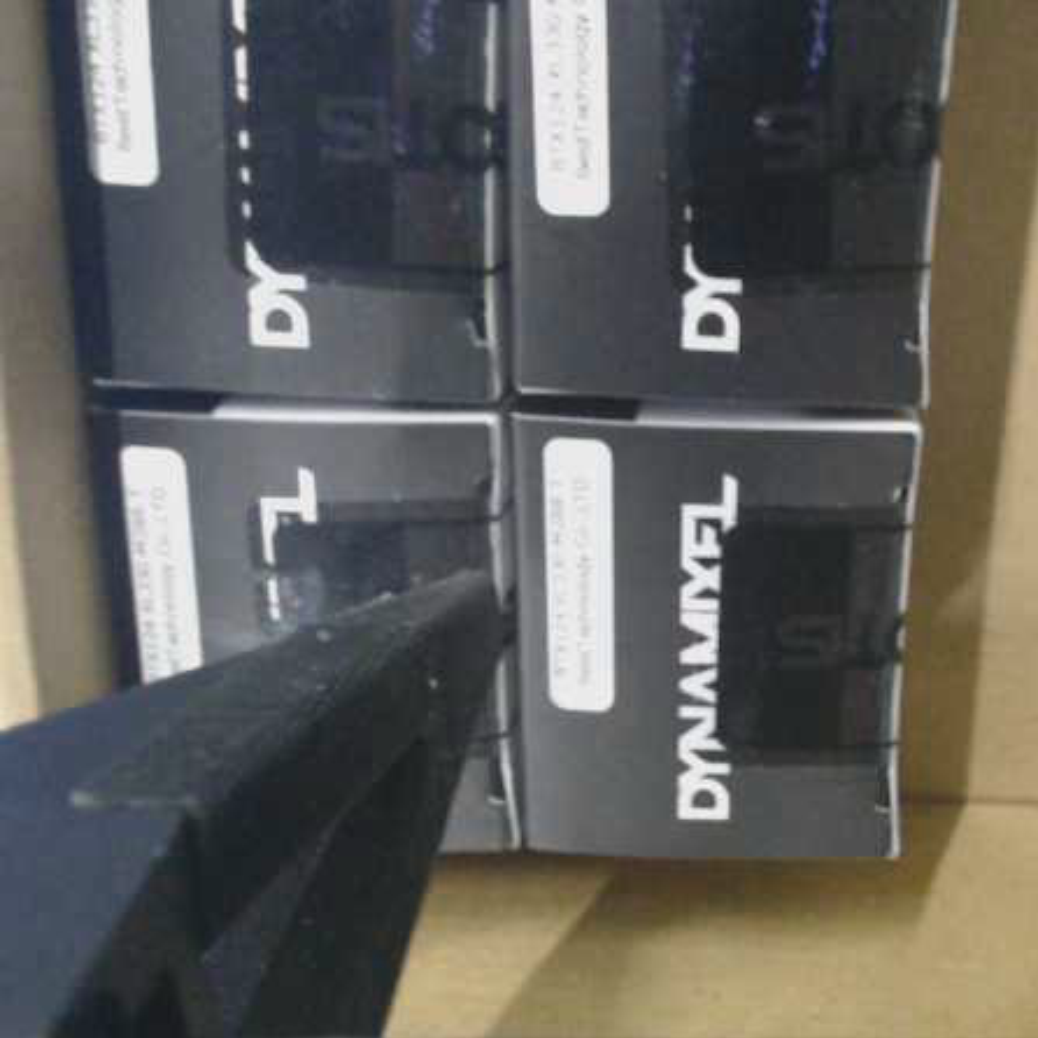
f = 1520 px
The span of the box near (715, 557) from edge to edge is 0.047 m.
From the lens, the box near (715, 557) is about 0.183 m away.
